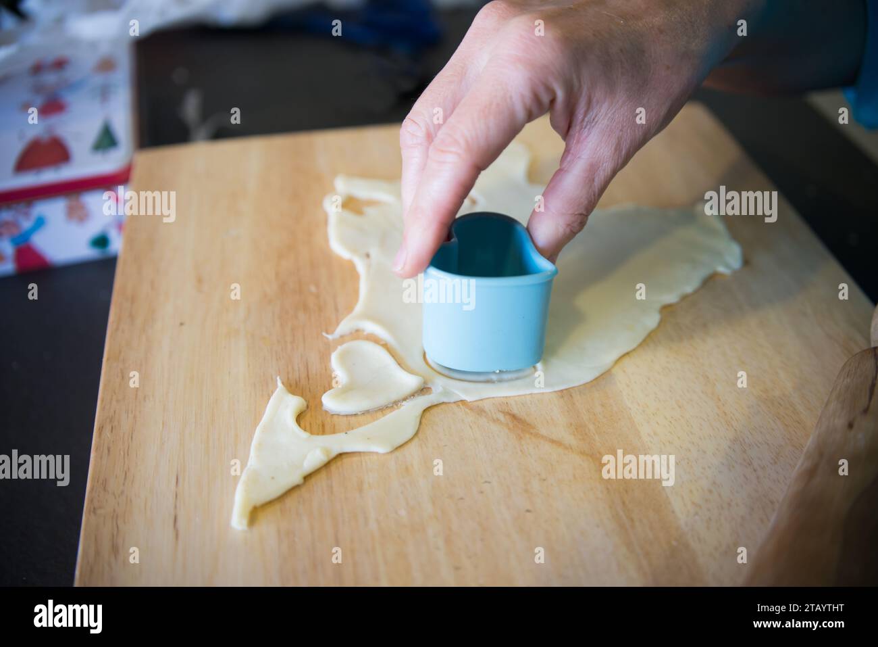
Is the separation between the blue cookie cutter at (485, 300) and the camera under 29 cm? -> No
Is the separation between point (20, 88) and the camera under 100 cm? -> Yes
Is the separation between the heart-shaped dough cutout at (367, 379) and the camera under 30 cm? -> No
Is the separation between the rolled dough at (576, 328) and the camera under 90 cm? -> Yes
Is the separation between the wooden cutting board at (476, 443) and the camera under 20 cm? -> No
